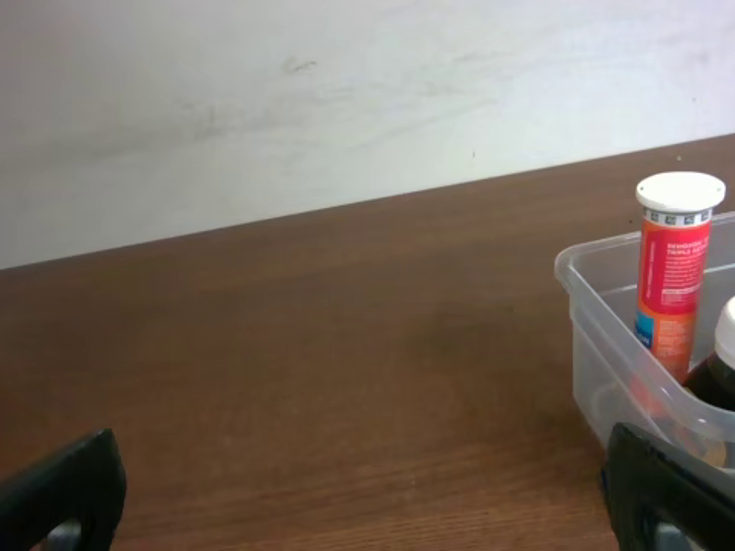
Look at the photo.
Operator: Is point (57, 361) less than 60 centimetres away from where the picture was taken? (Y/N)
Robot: Y
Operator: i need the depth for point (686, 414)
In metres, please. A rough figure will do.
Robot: about 0.17 metres
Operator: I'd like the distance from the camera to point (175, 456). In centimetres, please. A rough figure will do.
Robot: about 32 centimetres
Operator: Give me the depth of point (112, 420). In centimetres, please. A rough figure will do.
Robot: about 37 centimetres
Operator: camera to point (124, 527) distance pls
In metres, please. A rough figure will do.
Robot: about 0.29 metres
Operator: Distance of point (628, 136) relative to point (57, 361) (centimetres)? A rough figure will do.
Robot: about 66 centimetres
